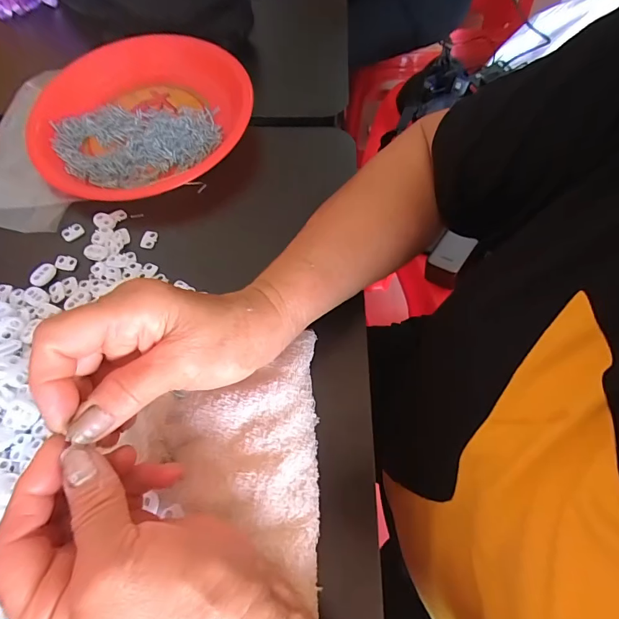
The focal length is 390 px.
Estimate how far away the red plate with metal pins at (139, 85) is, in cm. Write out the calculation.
Endpoints: (28, 116), (250, 116)
True span ~ 23.3 cm
Apparent span = 250 - 28 = 222 px
Depth = focal length * true span / apparent span = 390 * 23.3 / 222 = 40.9 cm
